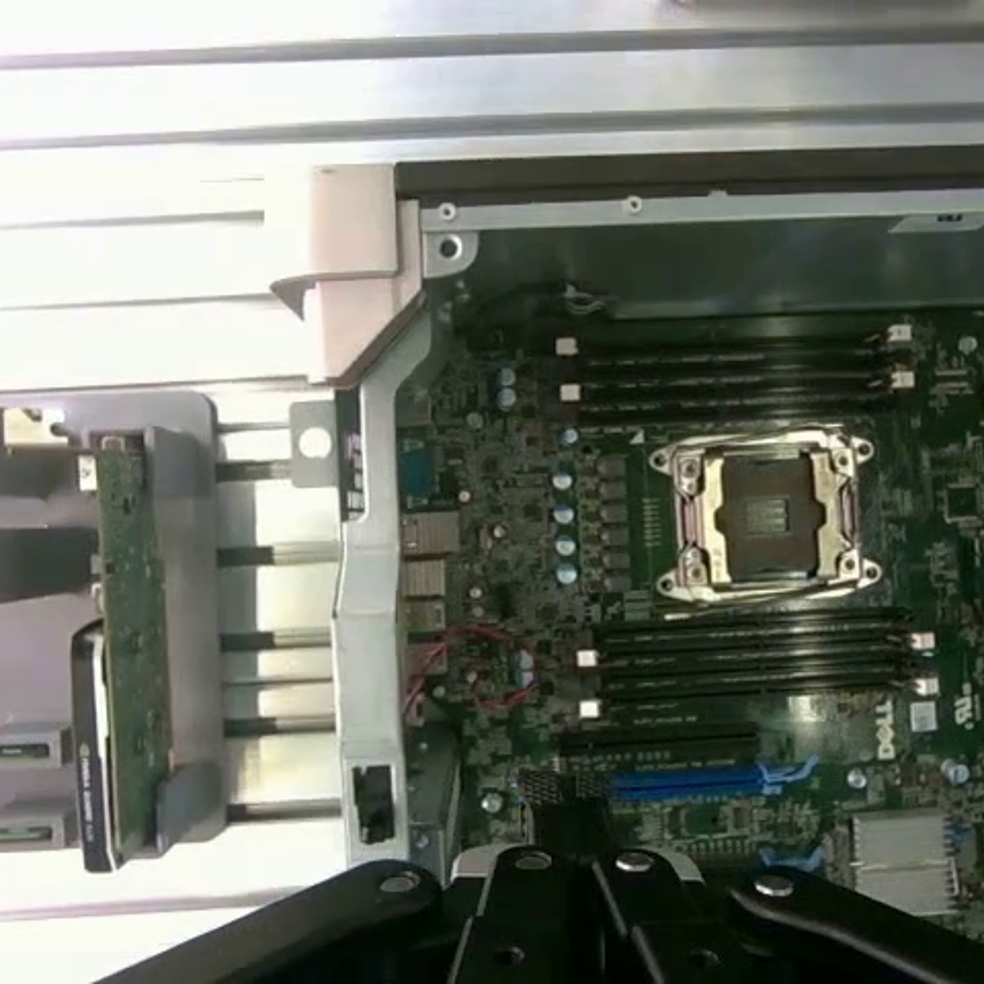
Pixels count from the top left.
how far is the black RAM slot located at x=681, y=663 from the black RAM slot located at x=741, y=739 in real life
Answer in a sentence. The distance is about 0.043m.
